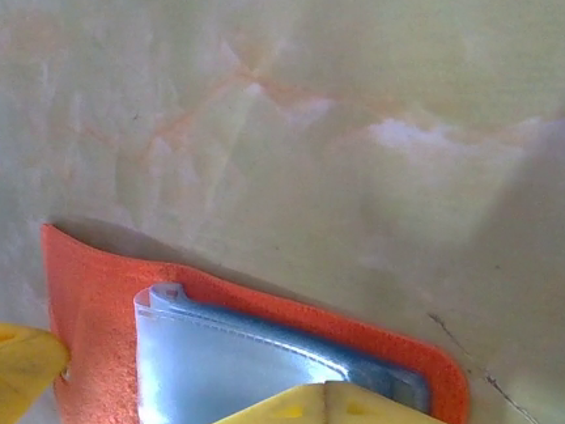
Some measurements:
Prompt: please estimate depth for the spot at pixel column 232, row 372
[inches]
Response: 5 inches

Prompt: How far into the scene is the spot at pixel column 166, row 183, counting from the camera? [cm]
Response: 13 centimeters

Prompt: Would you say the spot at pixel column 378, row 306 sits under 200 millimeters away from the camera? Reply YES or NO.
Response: YES

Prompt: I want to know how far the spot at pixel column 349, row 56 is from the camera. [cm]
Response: 9 centimeters

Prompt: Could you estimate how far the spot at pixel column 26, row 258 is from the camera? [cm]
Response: 19 centimeters

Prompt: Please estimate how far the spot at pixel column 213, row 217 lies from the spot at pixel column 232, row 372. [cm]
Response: 3 centimeters

